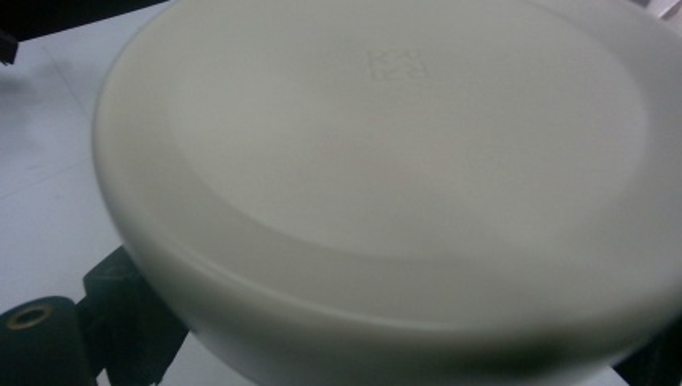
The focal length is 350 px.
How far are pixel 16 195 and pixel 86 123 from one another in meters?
0.080

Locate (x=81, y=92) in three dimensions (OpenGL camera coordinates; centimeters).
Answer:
(-24.0, 9.3, -32.1)

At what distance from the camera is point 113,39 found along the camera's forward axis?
384 mm

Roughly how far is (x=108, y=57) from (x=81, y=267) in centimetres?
26.1

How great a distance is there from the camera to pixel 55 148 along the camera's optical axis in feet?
0.886

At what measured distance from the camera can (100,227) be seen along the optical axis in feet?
0.714

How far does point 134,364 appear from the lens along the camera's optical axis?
0.071 metres

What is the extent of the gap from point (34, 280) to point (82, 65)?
0.254 m

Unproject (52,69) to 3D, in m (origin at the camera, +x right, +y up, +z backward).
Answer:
(-0.288, 0.123, -0.347)

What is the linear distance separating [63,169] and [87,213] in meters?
0.055

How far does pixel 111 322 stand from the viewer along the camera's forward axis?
0.224 feet

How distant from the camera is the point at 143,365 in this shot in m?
0.071

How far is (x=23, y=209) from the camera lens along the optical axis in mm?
230

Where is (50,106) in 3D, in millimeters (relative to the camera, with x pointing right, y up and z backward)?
(-257, 76, -307)

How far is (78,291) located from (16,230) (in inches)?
2.91

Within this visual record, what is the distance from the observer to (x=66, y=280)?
19.4 cm

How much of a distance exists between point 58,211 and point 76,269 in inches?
2.16

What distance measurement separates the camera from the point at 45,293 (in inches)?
7.46
